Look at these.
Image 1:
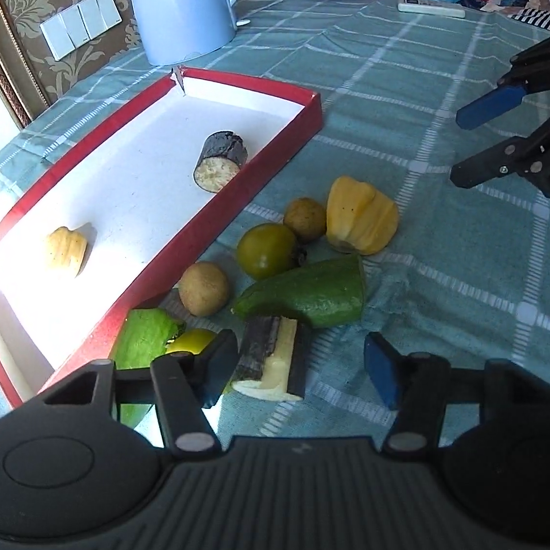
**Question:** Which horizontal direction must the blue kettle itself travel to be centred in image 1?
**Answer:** Right.

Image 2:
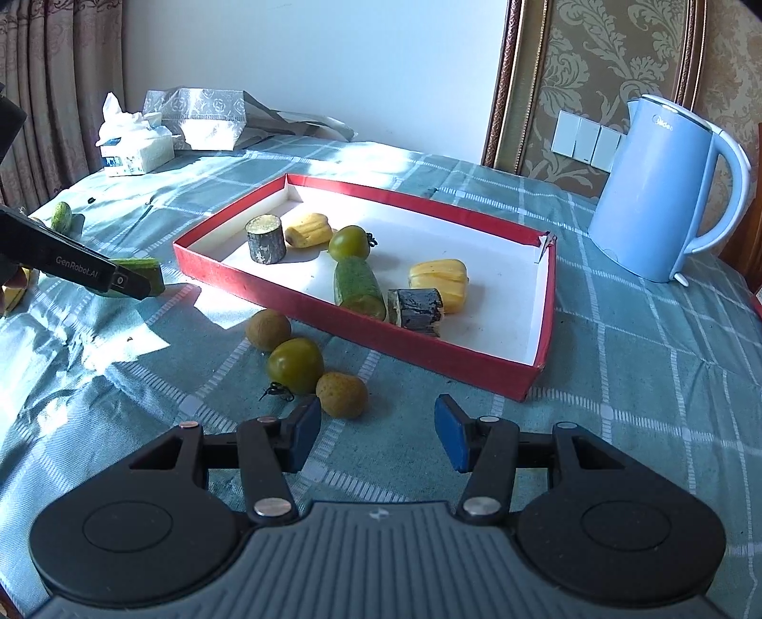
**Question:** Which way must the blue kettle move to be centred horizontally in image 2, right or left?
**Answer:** Left.

